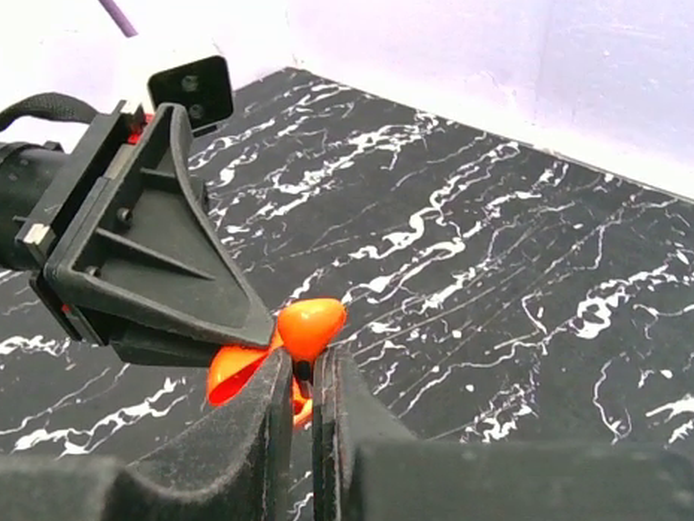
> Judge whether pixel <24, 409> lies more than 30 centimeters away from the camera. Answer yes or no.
yes
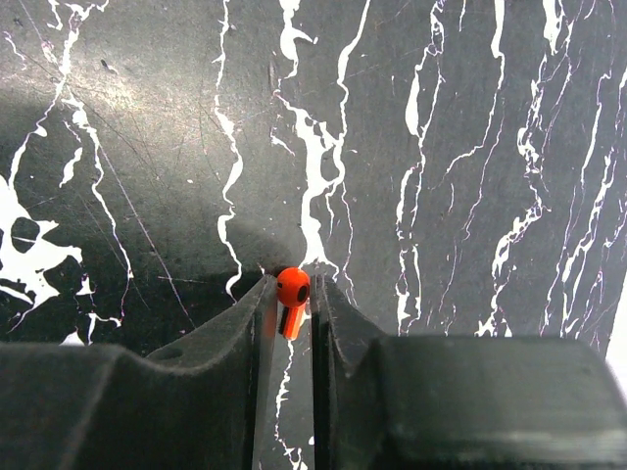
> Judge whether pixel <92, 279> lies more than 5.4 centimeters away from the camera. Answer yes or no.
yes
